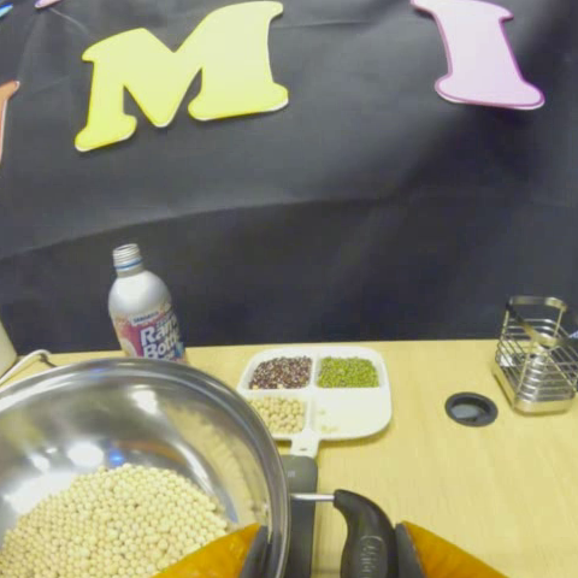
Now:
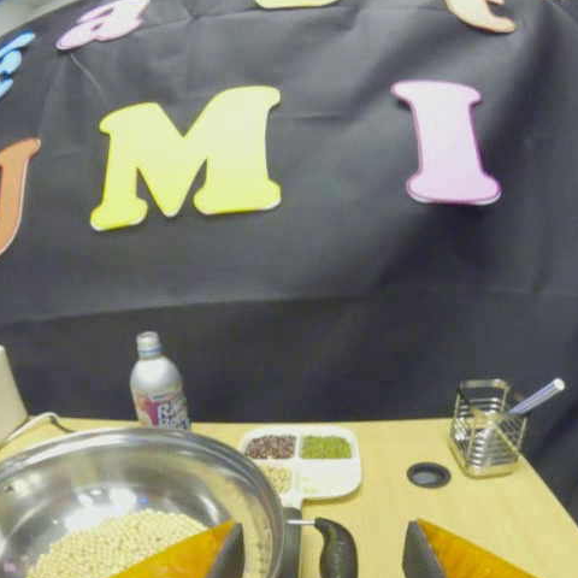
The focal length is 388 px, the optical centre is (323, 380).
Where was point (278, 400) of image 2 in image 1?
[291, 317]
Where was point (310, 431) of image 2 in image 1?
[328, 353]
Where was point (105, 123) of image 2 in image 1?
[88, 53]
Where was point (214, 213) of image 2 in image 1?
[212, 119]
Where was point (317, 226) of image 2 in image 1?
[332, 126]
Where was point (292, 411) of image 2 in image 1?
[307, 329]
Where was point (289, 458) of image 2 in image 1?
[304, 386]
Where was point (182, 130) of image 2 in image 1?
[173, 46]
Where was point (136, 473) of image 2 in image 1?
[99, 421]
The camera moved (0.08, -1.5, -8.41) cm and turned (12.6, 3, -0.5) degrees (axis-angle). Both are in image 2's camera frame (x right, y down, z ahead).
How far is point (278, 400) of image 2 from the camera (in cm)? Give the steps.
Match in image 1: (291, 317)
Lens distortion: too large to triangulate
Estimated depth ≈ 71.6 cm
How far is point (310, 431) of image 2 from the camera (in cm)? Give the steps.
Match in image 1: (328, 353)
Lens distortion: too large to triangulate
Estimated depth ≈ 54.9 cm
